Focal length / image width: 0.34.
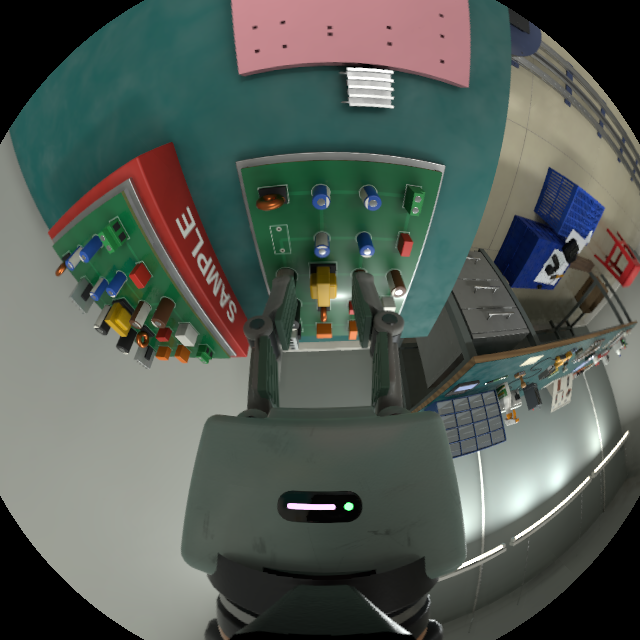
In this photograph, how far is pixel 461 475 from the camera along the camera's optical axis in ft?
3.528

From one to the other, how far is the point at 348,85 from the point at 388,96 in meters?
0.027

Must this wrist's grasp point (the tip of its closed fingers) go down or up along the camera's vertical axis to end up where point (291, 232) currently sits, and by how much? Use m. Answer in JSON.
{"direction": "up", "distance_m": 0.067}

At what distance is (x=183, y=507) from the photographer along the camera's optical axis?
1.241 feet

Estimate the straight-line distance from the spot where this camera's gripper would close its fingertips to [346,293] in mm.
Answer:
118

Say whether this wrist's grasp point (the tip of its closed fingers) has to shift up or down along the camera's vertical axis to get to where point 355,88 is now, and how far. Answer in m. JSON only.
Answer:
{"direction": "up", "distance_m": 0.141}

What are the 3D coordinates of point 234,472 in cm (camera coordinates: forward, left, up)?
(4.3, 2.1, -3.8)

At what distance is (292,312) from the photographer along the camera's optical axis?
0.134 meters

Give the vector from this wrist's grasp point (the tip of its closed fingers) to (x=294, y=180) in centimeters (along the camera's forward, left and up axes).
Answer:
(1.0, 2.2, 9.6)

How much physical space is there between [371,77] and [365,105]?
23 millimetres

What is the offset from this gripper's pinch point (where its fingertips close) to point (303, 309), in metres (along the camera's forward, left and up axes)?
(0.136, 0.023, 0.002)

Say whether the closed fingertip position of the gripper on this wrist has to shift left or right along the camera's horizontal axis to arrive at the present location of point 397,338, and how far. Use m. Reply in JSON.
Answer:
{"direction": "right", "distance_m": 0.035}

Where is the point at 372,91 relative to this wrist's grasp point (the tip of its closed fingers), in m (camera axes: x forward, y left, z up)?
(-0.048, -0.033, 0.143)

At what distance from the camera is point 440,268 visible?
22.6 centimetres

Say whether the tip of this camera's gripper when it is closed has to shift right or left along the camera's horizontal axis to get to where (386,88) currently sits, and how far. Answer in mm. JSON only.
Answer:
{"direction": "right", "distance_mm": 41}

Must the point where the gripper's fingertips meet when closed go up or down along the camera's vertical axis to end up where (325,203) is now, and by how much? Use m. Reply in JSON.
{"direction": "up", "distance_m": 0.071}

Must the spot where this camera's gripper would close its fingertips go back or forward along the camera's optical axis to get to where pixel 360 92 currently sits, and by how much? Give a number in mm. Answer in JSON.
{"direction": "back", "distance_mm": 47}

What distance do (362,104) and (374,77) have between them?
0.026 m

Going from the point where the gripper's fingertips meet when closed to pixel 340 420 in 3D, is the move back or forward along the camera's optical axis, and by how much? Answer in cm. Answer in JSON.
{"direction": "back", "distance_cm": 8.1}

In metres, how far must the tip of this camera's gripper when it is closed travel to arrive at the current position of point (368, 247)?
0.071
